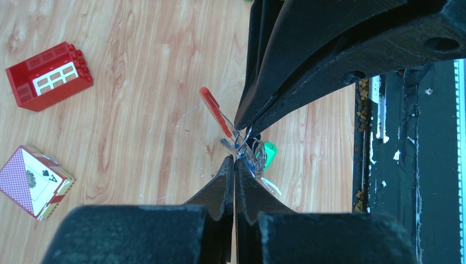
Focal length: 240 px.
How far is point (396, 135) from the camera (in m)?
0.336
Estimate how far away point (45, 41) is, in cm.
38.7
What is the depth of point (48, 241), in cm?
33.4
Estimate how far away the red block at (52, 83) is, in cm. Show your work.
Actual size ~ 7.3 cm
Edge pixels: (38, 54), (60, 100)
Apparent size = sqrt((60 - 38)**2 + (100 - 54)**2) = 51 px
Distance = focal length * actual size / apparent size = 240 * 7.3 / 51 = 34.4 cm
